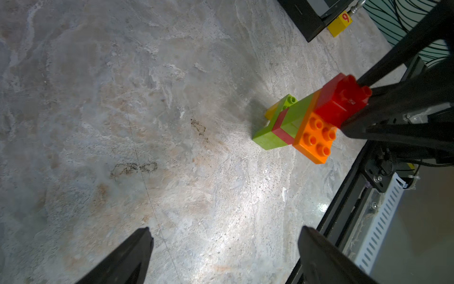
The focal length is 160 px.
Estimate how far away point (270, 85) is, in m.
0.292
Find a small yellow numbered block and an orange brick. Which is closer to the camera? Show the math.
Small yellow numbered block: pixel (342, 21), depth ≈ 33.1 cm
Orange brick: pixel (316, 135), depth ≈ 15.2 cm
Comparison: 15.2 < 33.1
Closer: orange brick
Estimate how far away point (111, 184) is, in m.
0.202
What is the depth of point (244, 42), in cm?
28.9
